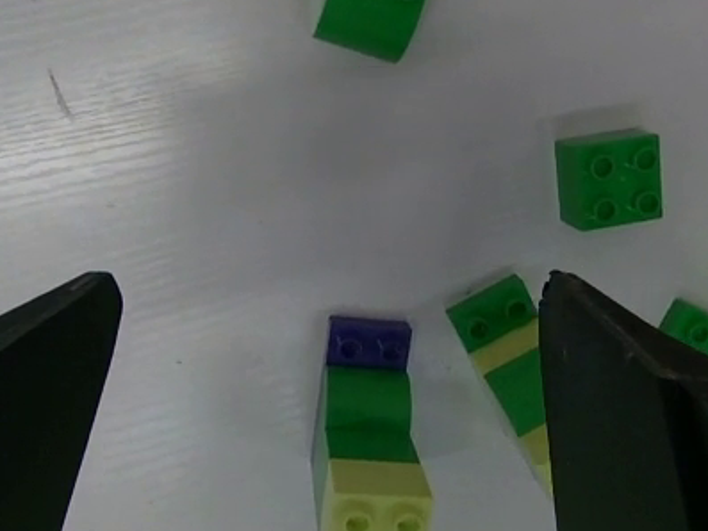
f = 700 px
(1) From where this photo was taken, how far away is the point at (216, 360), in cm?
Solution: 27.3 centimetres
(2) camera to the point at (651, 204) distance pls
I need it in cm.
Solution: 25.5 centimetres
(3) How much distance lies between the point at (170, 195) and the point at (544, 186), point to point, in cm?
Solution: 14.1 centimetres
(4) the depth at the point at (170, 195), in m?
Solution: 0.253 metres
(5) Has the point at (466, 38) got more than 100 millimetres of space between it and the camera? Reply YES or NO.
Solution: YES
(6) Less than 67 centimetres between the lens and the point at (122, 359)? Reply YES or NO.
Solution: YES
